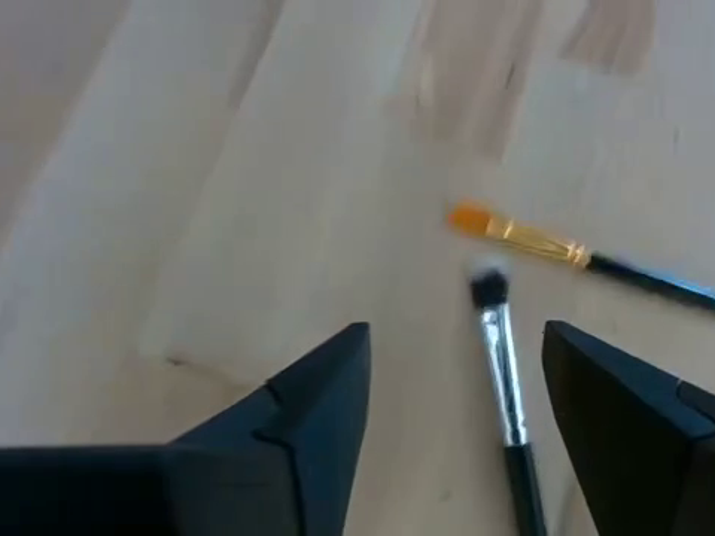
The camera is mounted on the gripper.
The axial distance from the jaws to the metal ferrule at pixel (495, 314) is 4.2 cm.
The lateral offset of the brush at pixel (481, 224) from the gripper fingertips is 0.9 cm right.
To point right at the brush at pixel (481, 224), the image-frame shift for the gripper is up.
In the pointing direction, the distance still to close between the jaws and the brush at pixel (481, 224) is 5.8 cm.
